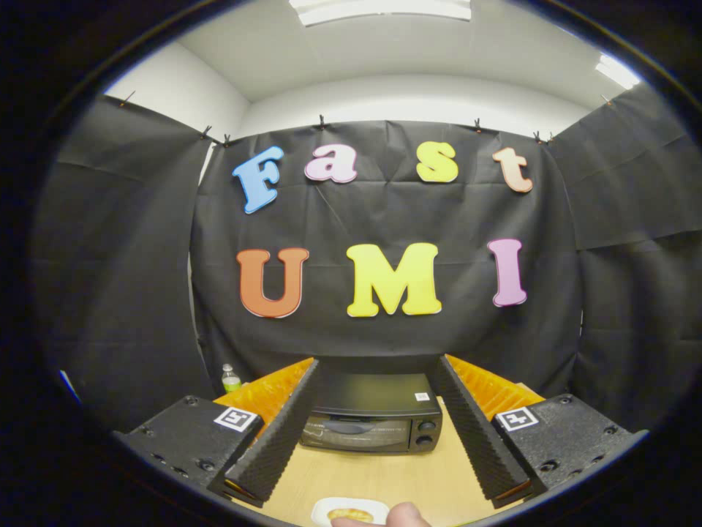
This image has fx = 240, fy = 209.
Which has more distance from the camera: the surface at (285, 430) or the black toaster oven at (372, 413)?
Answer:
The black toaster oven at (372, 413) is deeper.
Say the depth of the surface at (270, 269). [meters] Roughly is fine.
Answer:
I'd estimate 0.88 meters.
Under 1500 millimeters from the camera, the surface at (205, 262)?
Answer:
Yes.
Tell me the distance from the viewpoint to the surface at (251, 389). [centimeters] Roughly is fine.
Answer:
10 centimeters.
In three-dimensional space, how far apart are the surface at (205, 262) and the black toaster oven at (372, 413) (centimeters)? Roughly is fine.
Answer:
approx 87 centimeters
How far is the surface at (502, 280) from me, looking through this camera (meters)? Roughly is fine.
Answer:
Its depth is about 0.76 meters.
